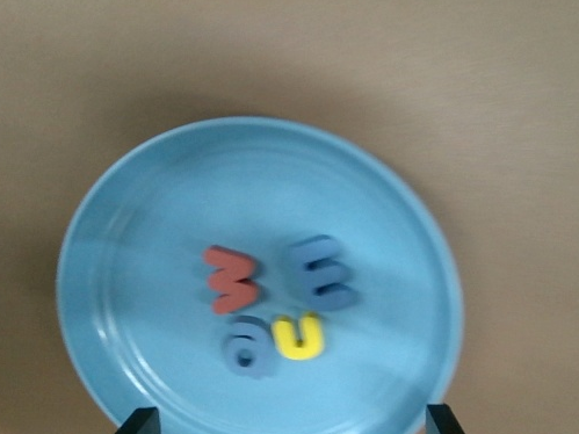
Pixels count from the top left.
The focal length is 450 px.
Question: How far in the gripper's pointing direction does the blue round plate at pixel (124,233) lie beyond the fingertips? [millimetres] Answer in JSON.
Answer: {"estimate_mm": 68}

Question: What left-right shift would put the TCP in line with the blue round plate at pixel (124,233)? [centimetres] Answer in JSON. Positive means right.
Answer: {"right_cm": -8.8}

